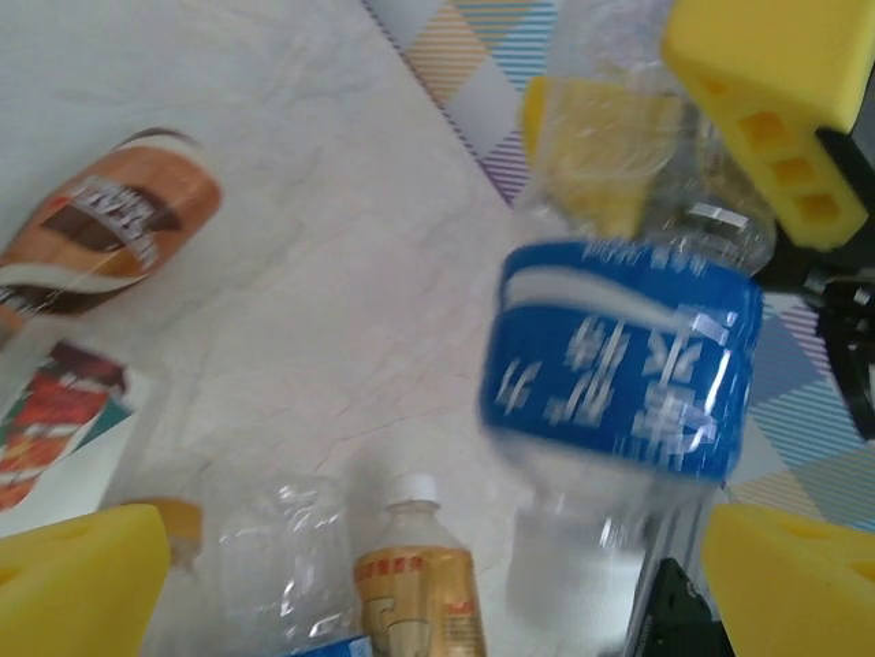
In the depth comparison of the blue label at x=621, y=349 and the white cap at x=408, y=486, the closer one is the blue label.
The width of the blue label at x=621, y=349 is 5.5 cm.
